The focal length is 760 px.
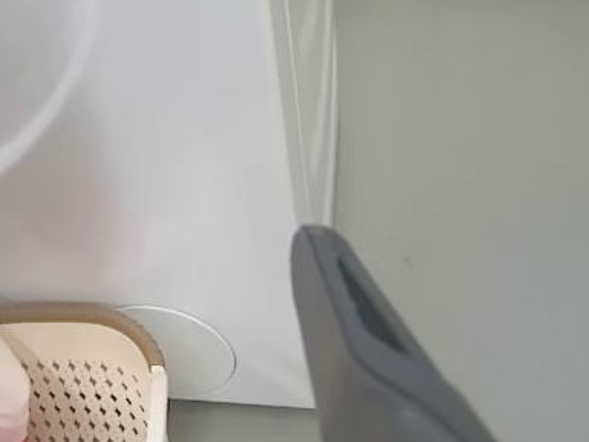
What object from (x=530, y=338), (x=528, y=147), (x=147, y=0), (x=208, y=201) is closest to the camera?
(x=147, y=0)

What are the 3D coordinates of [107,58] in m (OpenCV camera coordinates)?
(-0.090, -0.079, 0.355)

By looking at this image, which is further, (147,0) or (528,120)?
(528,120)

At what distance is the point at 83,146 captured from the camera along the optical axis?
39.7cm

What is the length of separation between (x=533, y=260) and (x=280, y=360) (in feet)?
0.832

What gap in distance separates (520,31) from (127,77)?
0.659m

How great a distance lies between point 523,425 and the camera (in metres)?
0.556

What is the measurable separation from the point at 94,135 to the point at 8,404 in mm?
197

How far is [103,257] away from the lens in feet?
1.498

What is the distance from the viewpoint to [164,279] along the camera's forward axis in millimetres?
465

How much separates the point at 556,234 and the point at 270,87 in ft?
1.297

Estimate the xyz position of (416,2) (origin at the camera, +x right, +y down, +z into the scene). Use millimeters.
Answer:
(152, -276, 985)

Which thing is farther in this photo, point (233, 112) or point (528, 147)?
point (528, 147)

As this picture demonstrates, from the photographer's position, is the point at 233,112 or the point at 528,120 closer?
the point at 233,112

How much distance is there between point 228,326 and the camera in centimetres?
49.1

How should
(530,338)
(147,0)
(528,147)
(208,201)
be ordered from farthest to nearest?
(528,147) → (530,338) → (208,201) → (147,0)

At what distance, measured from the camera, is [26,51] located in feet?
1.228

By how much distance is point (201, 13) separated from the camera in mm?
336

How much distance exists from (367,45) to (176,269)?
555 mm

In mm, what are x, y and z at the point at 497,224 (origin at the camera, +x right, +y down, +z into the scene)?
(166, 0, 697)

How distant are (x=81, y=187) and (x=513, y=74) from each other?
57.7cm

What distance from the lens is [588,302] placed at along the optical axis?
2.060 ft

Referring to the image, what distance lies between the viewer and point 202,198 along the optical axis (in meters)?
0.415
